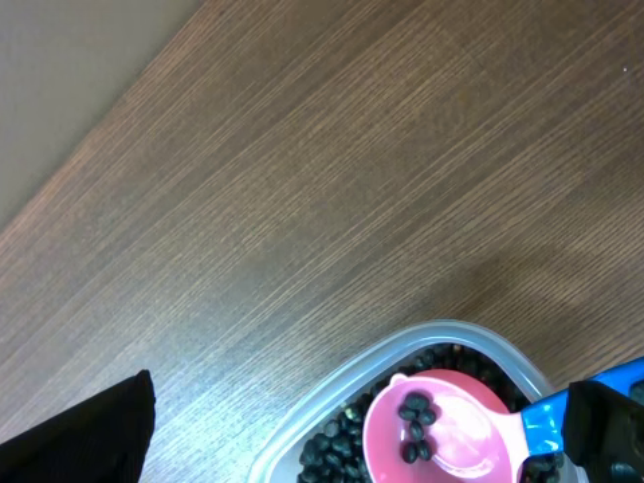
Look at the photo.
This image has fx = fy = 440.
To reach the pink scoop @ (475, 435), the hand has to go right.
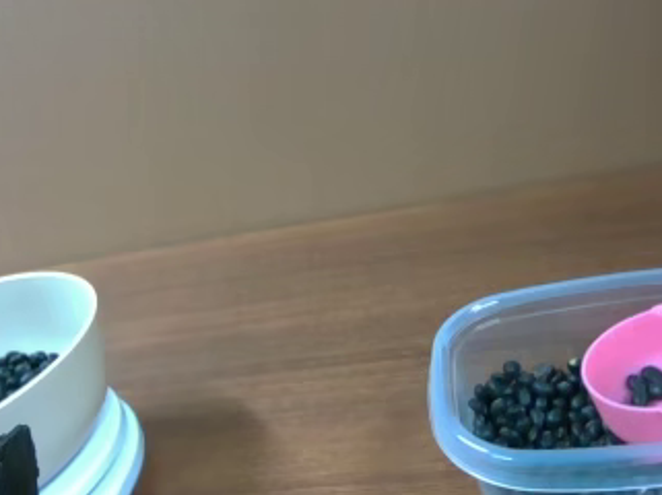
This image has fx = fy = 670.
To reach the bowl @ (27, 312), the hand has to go left.
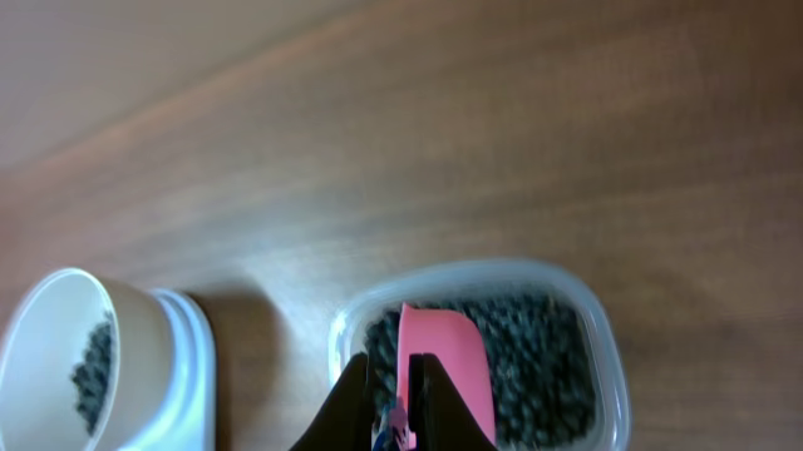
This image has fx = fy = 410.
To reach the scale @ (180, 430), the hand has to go left.
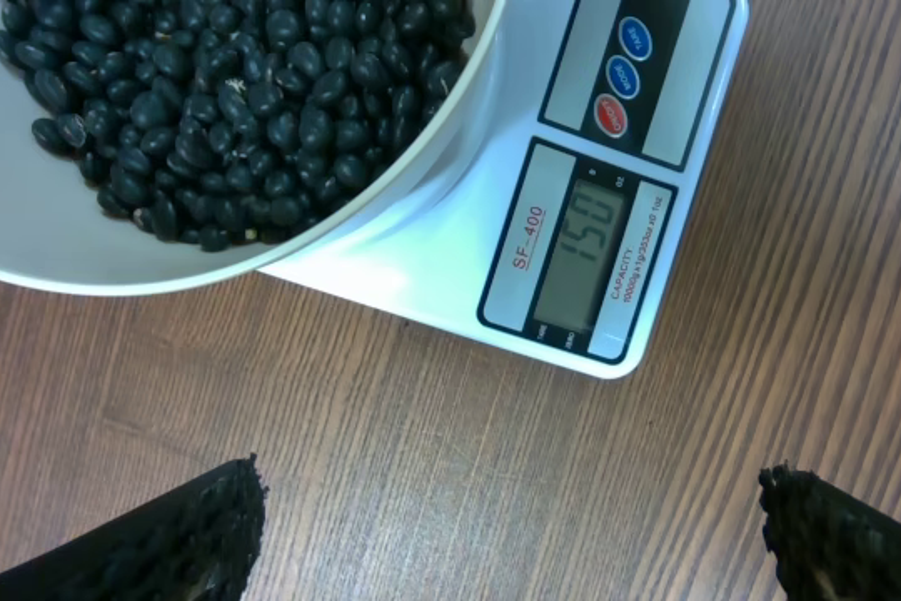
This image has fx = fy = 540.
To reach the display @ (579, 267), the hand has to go right.
